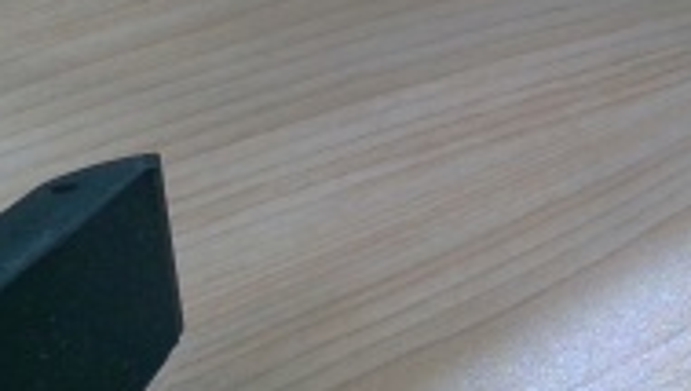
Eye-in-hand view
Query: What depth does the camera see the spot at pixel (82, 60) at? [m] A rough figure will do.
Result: About 0.25 m.
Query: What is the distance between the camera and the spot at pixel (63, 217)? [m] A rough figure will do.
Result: Roughly 0.08 m from the viewpoint.
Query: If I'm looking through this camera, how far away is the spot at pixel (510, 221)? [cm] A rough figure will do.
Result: I'd estimate 20 cm.
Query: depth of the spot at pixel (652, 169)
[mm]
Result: It's 211 mm away.
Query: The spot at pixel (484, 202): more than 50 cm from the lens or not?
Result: nope
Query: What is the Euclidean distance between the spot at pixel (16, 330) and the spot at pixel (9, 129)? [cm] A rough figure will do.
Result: I'd say 17 cm.
